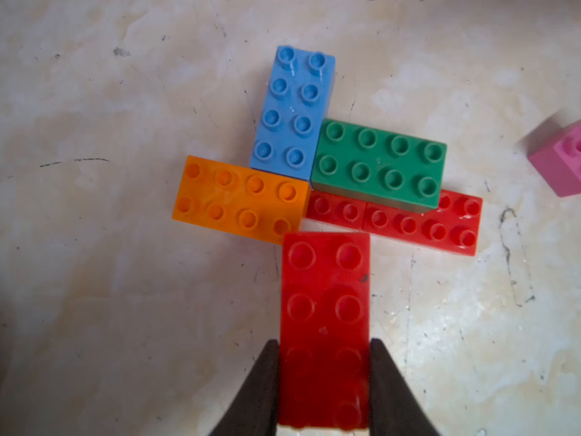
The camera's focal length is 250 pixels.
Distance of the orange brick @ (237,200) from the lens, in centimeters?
Around 12.0 centimeters.

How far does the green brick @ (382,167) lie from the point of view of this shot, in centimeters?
Looks like 12.1 centimeters.

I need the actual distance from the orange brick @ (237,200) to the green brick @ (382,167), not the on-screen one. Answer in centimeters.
roughly 7.3 centimeters

